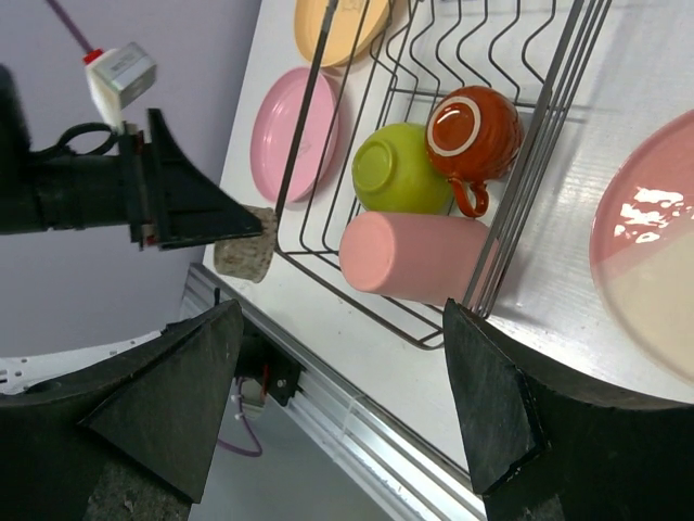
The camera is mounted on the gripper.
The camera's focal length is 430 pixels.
Suppose two copies of the red-brown mug slid sideways at the same speed in opposite directions. Which way, right or left, is the one that exits the photo last going?
Answer:
Left.
If I push the red-brown mug from its left side, will it move toward the centre or away from the centre of the photo?
Answer:
Away from the centre.
Would nudging the camera rightward bring the plate @ (x=642, y=239) closer to the middle of the view?
Answer:
Yes.
